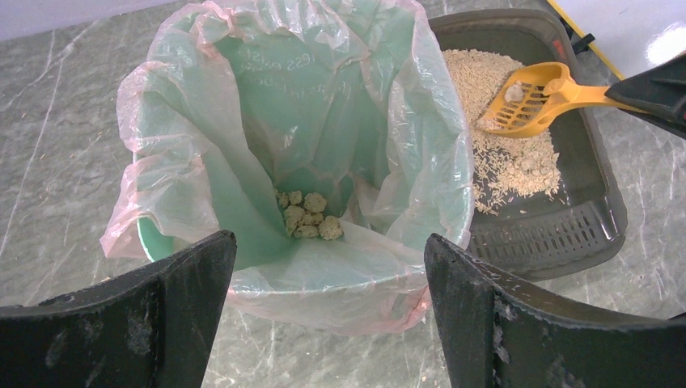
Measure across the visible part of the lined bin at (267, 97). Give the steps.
Real size ≈ 21.5 cm
Opposite edges: (127, 167), (472, 167)
Size in pixels = 472 - 127 = 345 px
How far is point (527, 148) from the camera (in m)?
0.51
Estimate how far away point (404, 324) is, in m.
0.30
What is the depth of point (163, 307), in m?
0.09
